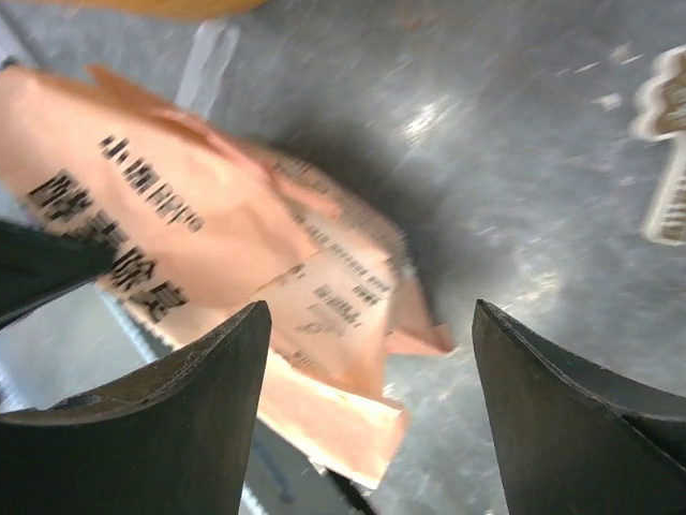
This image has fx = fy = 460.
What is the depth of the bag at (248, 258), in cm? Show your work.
Real span ~ 25.2 cm
Edge pixels: (12, 67), (382, 367)
Span in pixels = sqrt((382 - 12)**2 + (367 - 67)**2) = 476 px
Distance from the camera = focal length * real span / span in pixels = 460 * 25.2 / 476 = 24.4 cm
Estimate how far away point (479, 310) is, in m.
0.143
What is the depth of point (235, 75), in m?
0.376
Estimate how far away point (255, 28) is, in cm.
35.6
